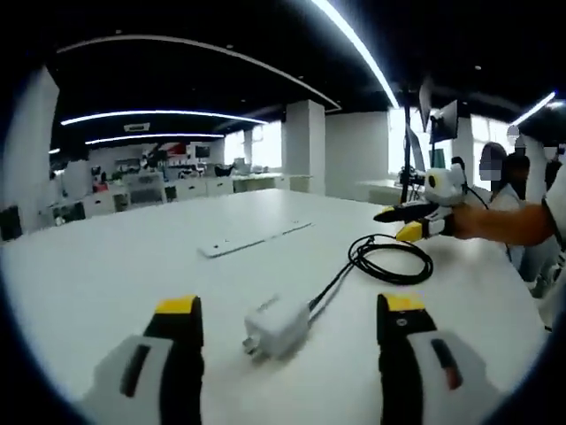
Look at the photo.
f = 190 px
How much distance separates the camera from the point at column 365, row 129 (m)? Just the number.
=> 4.67
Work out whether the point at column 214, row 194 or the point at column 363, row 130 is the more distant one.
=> point at column 363, row 130
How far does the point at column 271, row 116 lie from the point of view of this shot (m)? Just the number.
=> 5.39
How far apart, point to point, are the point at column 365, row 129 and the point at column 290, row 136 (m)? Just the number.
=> 2.20
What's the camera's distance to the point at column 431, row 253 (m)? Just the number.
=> 0.29
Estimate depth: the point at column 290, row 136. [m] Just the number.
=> 4.73
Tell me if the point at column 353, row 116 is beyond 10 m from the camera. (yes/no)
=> No.
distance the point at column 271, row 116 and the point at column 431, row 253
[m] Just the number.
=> 6.03
